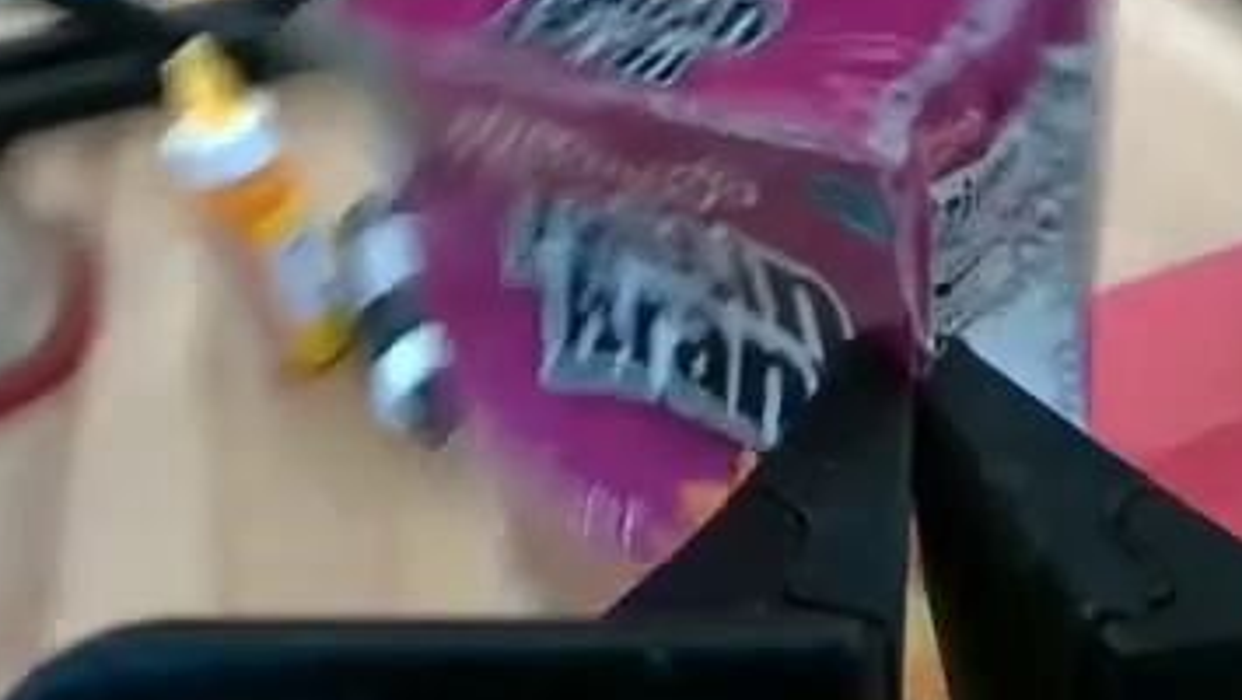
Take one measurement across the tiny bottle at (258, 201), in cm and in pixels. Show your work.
Actual size ≈ 11.2 cm
Endpoints: (172, 60), (348, 346)
Apparent size = √((348 - 172)² + (346 - 60)²) = 336 px
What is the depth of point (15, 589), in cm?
32.5
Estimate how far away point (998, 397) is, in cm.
9.0
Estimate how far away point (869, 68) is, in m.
0.094
